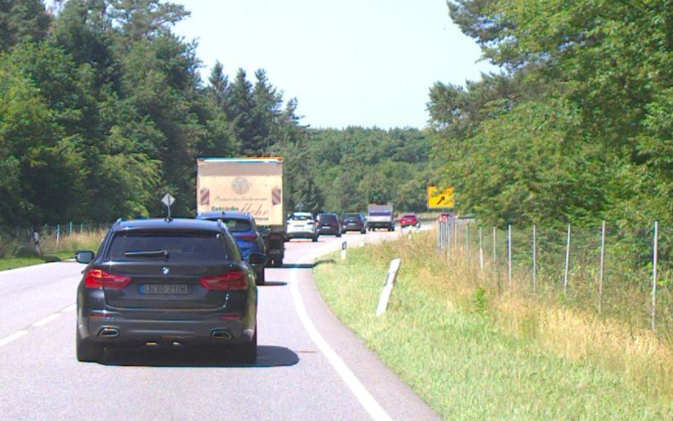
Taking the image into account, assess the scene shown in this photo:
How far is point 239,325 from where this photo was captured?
2581cm

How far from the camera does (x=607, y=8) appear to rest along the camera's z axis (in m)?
42.4

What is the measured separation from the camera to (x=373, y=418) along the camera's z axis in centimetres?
1994

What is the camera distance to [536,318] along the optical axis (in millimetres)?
33986

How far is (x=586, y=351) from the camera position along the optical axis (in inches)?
1145

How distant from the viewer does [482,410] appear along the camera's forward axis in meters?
20.3

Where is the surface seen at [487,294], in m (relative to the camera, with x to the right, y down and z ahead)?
(2.29, 1.27, 40.90)

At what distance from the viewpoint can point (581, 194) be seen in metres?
69.0

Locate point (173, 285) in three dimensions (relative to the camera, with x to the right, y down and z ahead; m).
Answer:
(-1.57, 0.72, 25.82)

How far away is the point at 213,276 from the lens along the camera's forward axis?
85.2 feet

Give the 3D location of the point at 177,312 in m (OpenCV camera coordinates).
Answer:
(-1.54, 0.97, 25.80)

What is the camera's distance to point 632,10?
45.8 meters
